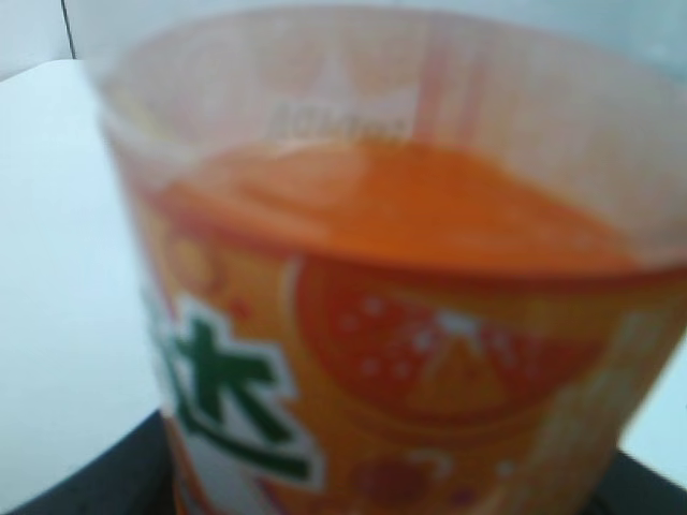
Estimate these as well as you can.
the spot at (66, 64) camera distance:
0.60 m
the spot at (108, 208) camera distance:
0.36 m
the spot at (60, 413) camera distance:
0.22 m
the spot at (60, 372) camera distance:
0.24 m
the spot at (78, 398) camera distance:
0.23 m
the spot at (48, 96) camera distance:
0.52 m
